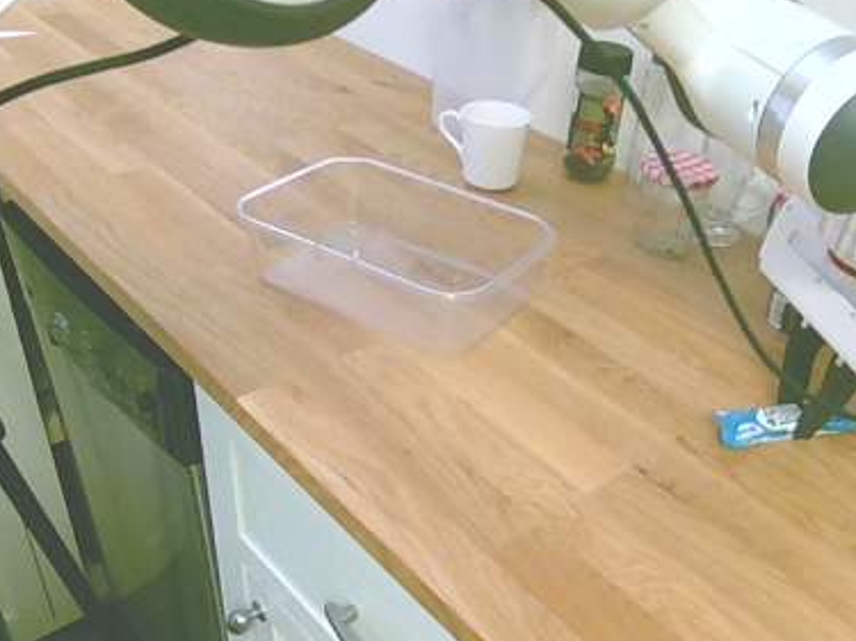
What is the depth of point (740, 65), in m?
0.54
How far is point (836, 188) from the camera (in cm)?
50.4
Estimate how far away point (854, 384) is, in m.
0.67
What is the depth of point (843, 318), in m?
0.65
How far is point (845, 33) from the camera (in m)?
0.51
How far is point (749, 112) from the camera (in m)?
0.53
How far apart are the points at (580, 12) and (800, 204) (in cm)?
36.6
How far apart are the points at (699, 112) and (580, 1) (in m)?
0.23
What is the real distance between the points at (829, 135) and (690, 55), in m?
0.11
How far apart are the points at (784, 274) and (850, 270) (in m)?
0.09
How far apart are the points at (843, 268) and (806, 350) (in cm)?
9.9
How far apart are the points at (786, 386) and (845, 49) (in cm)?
30.1
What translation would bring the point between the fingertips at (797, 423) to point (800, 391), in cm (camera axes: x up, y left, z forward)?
2.7, -0.2, 0.0
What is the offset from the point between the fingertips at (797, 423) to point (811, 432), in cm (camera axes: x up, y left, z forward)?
-0.7, 0.0, -3.3
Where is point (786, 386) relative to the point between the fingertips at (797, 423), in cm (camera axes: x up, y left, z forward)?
3.0, 1.2, -0.8
